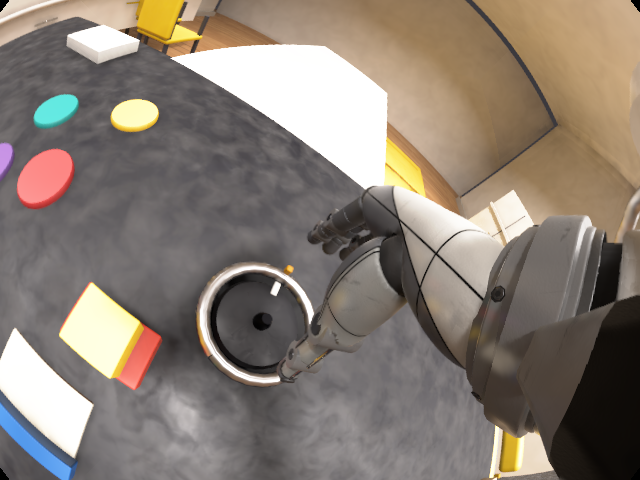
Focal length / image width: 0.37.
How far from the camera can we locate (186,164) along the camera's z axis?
0.308 meters

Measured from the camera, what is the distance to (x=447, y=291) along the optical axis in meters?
0.057

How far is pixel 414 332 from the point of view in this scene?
422 mm

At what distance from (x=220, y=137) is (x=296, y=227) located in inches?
8.59

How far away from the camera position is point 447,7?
89.93 inches

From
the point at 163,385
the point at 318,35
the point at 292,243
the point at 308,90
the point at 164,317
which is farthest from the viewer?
the point at 318,35

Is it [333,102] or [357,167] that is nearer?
[357,167]

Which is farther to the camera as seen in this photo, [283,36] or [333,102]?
[283,36]

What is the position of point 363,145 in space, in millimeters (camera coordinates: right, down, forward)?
(142, -307, 719)

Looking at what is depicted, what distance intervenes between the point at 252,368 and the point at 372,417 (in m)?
0.203

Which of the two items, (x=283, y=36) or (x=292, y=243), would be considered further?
(x=283, y=36)

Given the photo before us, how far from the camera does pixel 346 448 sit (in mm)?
231

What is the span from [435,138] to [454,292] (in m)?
5.318

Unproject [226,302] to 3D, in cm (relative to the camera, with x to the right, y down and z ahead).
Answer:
(-10.2, 6.8, 23.9)

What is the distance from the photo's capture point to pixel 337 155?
1.898 feet

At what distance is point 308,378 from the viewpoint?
0.264 metres

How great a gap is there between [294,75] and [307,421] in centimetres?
98.7

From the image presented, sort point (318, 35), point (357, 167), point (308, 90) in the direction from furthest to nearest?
point (318, 35), point (308, 90), point (357, 167)

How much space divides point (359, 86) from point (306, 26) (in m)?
3.776

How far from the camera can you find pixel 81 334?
101 millimetres

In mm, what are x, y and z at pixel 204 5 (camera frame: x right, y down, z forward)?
(-2139, -4342, 2433)

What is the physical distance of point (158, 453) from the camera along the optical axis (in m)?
0.123

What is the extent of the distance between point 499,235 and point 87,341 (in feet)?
9.797
